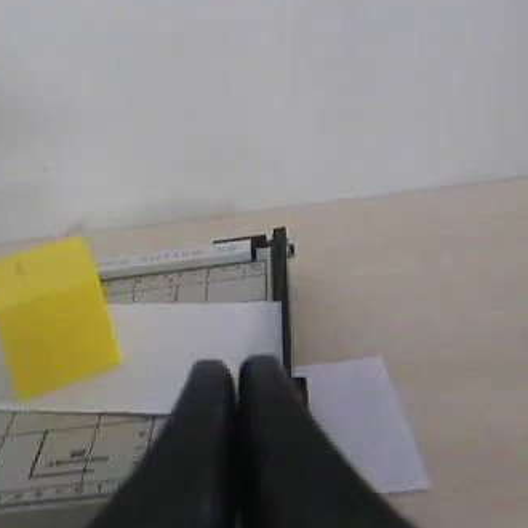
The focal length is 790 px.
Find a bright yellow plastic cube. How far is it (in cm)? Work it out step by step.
Pixel: (45, 293)
Edge pixels: (31, 248), (70, 383)
Size in the image = √((70 - 31)² + (383 - 248)²) = 141 px
Actual size ≈ 8.4 cm
Distance from the camera = focal length · actual size / size in the image = 790 · 8.4 / 141 = 47.1 cm
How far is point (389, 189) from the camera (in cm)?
68.2
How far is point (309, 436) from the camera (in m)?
0.092
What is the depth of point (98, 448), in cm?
39.8
